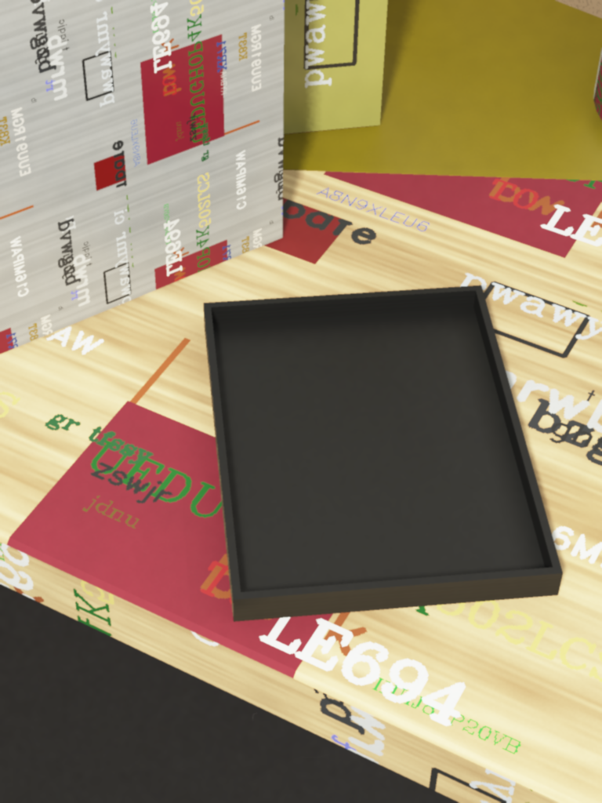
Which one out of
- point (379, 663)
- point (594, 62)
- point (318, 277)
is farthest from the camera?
point (594, 62)

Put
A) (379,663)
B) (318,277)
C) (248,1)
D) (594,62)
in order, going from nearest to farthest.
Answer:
(379,663)
(248,1)
(318,277)
(594,62)

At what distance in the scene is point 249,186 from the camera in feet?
2.017

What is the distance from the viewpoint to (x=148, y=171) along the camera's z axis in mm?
580

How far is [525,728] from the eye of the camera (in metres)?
0.486

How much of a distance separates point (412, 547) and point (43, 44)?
0.207 meters

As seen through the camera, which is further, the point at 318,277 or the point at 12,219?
the point at 318,277

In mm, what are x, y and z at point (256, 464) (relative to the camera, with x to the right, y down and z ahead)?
(-16, 22, 556)

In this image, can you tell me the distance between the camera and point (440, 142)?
0.692 metres

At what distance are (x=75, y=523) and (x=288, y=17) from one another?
240 millimetres

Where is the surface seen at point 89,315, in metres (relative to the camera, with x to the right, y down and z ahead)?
(-0.082, -0.033, 0.610)

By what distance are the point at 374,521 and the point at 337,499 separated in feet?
0.052

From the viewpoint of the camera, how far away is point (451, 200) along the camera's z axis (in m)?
0.664

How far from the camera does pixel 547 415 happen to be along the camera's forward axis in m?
0.579

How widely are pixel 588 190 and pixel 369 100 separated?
10.3cm

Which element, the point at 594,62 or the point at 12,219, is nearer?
the point at 12,219

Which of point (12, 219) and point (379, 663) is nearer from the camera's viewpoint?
point (379, 663)

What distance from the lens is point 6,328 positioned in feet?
1.931

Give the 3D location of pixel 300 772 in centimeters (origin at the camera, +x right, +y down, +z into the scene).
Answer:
(0.0, 30.4, 129.4)

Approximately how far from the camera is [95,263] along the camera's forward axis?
23.37 inches

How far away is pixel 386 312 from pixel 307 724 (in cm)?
17.3

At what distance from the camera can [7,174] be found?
0.543 metres

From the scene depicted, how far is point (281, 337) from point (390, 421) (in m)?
0.059
